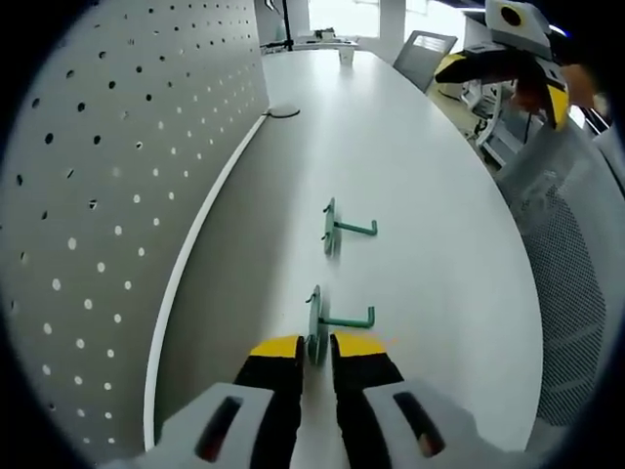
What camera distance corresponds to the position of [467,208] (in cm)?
17.6

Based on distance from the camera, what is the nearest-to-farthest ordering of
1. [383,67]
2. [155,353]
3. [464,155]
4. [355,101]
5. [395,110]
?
[155,353] < [464,155] < [395,110] < [355,101] < [383,67]

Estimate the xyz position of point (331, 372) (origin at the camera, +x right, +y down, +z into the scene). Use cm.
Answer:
(1.0, 8.4, 11.0)

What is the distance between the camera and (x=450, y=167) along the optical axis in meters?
0.213

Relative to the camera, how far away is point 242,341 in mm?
122

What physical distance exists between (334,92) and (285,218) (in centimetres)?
36.4

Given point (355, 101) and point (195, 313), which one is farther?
point (355, 101)

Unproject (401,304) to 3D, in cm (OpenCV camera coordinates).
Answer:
(6.1, 4.6, 13.1)

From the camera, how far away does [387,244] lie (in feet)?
0.518

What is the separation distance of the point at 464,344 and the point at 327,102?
0.412 m

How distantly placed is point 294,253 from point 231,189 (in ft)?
0.351

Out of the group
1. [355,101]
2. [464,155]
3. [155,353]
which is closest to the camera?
[155,353]

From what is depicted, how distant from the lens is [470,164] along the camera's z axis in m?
0.220

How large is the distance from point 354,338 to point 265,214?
0.425 feet

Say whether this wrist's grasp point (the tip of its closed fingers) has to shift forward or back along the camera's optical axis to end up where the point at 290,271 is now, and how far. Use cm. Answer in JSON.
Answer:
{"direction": "forward", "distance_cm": 2.6}

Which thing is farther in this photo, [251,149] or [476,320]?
[251,149]

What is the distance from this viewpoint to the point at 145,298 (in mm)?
108

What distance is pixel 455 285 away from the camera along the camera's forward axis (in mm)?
134

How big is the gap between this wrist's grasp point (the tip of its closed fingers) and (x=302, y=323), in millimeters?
9

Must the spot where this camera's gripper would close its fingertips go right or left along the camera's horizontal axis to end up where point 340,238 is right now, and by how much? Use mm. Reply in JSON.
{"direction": "right", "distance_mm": 22}

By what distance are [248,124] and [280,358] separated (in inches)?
11.20

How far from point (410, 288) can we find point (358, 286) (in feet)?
0.129

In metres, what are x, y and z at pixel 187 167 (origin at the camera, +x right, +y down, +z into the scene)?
(-0.111, -0.062, 0.147)

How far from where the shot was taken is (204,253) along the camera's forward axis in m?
0.161

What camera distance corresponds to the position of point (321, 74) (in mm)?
485

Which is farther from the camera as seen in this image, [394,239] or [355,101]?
[355,101]

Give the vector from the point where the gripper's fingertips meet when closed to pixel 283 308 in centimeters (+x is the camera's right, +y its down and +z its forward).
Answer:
(-1.9, -0.3, 1.0)
